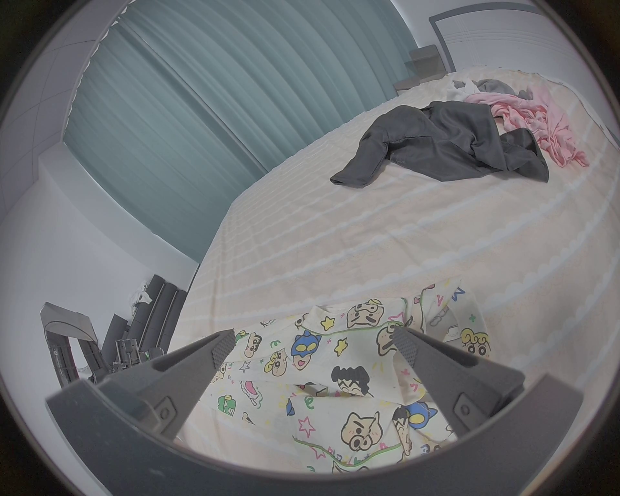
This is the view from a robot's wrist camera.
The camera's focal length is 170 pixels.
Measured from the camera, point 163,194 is 1371 millimeters away.
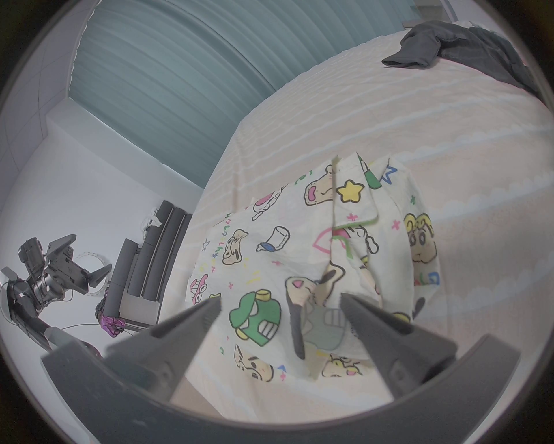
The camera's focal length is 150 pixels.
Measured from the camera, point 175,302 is 340 millimeters away.
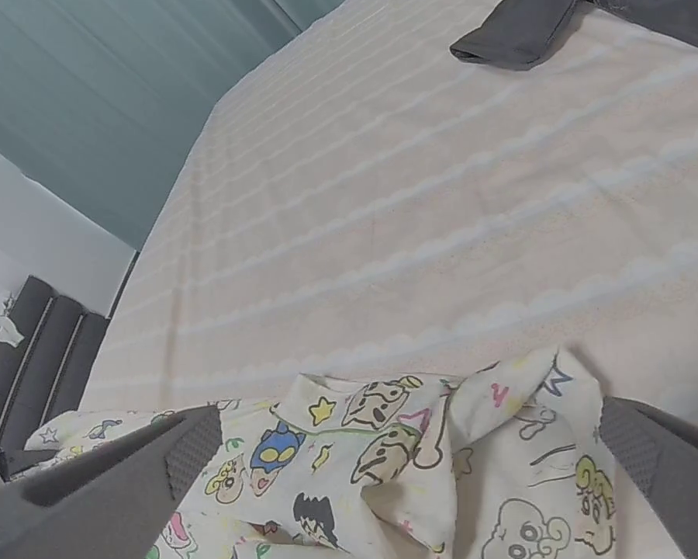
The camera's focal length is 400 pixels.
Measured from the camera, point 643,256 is 201 millimeters away.
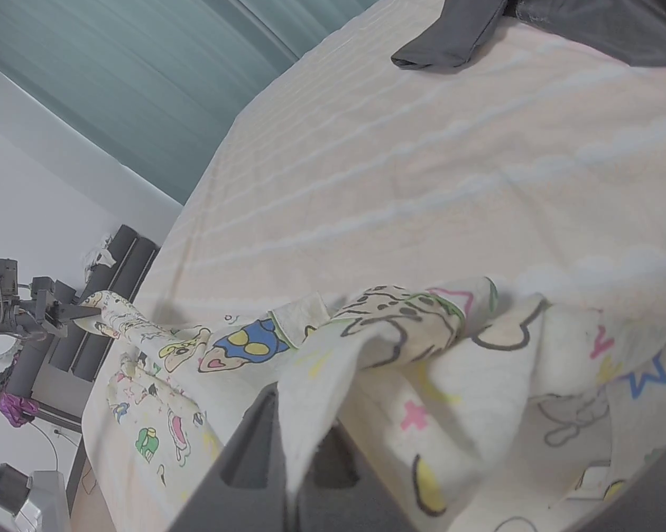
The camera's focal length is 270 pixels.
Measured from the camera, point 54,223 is 1343 millimeters away.
